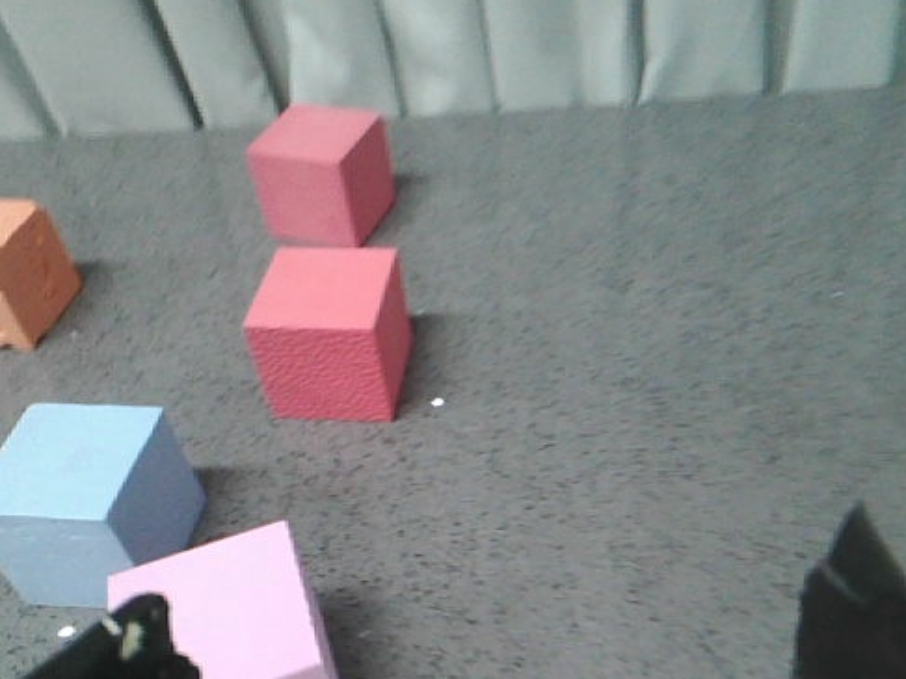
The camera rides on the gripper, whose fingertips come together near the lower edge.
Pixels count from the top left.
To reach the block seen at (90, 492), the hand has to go left.
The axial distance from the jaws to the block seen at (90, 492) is eight inches.
